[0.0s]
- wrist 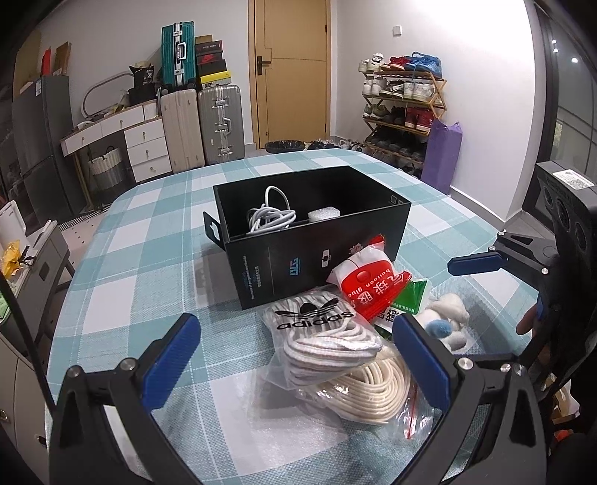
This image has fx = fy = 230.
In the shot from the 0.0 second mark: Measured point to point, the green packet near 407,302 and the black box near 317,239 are 0.09 m apart.
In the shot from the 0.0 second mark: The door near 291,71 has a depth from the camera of 1.90 m.
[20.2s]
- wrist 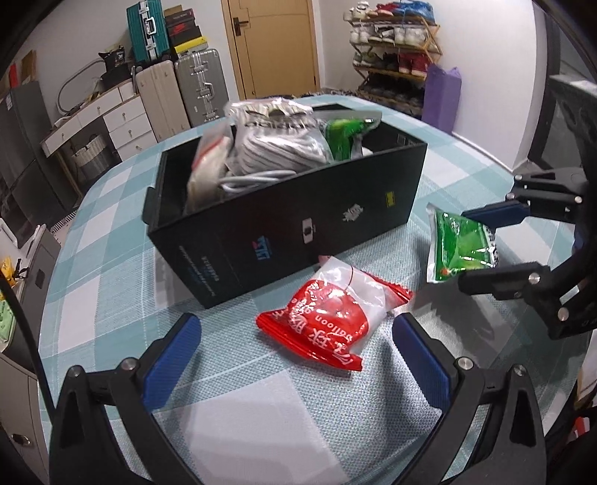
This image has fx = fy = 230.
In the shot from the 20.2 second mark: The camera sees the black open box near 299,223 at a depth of 0.13 m.
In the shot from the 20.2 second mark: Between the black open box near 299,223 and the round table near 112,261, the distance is 0.21 m.
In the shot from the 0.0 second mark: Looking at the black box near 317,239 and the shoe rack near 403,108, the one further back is the shoe rack.
